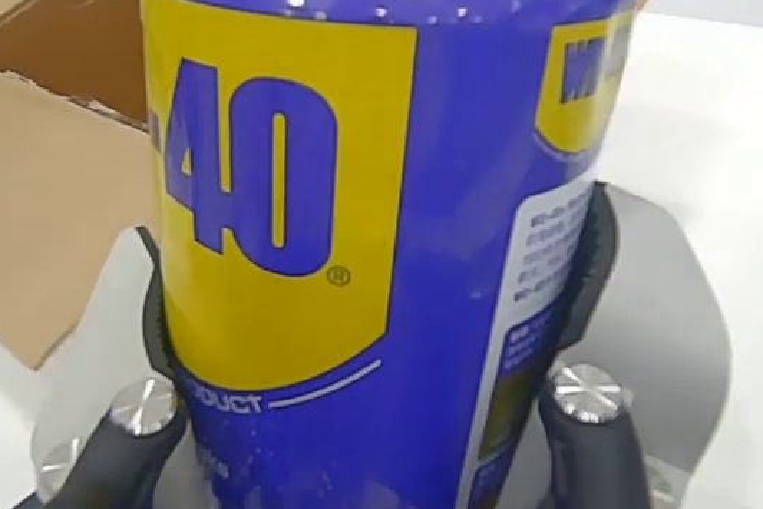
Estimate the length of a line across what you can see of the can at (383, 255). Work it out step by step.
True size ≈ 5.7 cm
Opposite edges: (159, 247), (569, 262)
Size in pixels = √((569 - 159)² + (262 - 247)²) = 410 px
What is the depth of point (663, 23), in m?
0.56
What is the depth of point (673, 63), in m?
0.52
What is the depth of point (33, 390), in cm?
46.1
